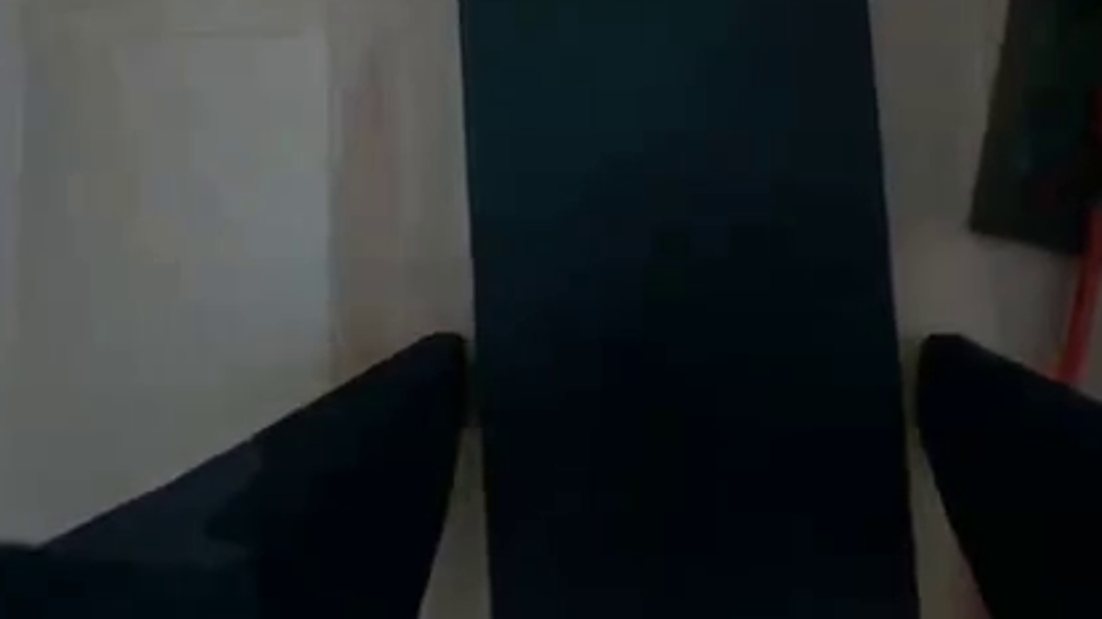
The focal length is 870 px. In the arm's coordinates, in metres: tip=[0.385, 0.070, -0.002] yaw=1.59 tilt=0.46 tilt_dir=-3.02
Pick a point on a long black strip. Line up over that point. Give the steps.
Long black strip: pixel (691, 375)
Where the gripper would land: (691, 376)
Error right in the picture ≈ 0.000 m
Error up in the picture ≈ 0.001 m
Picture right, in the arm's axes = (cos(yaw), sin(yaw)) = (cos(1.59), sin(1.59)) = (-0.019, 1.000)
Picture up, in the arm's axes = (-sin(yaw), cos(yaw)) = (-1.000, -0.019)
Move = error right · picture right + error up · picture up = 0.000 · (-0.019, 1.000) + 0.001 · (-1.000, -0.019) = (-0.001, 0.000) m
Goal = tip + move = (0.385, 0.070) + (-0.001, 0.000) = (0.384, 0.070) m
Length of the move = √((-0.001)² + 0.000²) = 0.001 m
Lined up before moving (within 0.02 m)? 0.001 < 0.02, so yes
